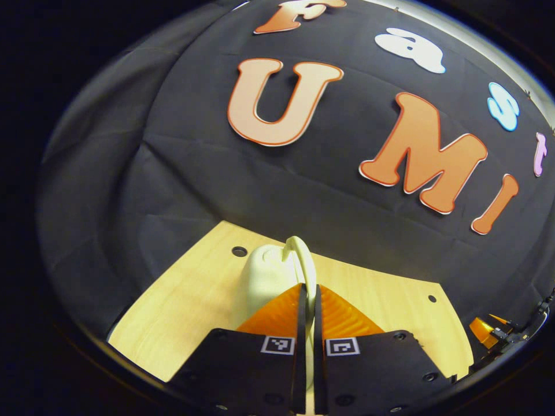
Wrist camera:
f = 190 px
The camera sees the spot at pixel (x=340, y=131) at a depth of 0.450 metres.
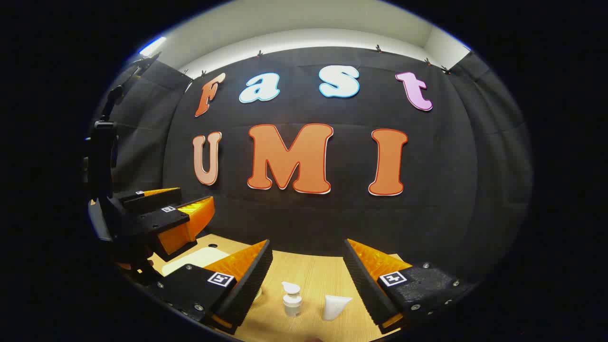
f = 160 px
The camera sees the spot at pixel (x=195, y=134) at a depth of 0.707 metres.
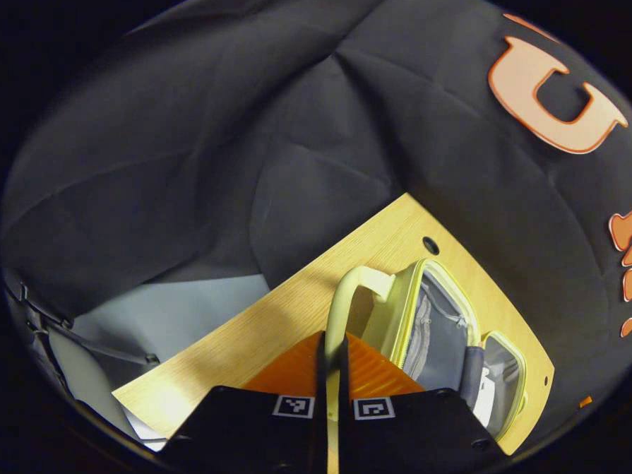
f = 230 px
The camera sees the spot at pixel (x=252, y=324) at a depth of 0.237 metres.
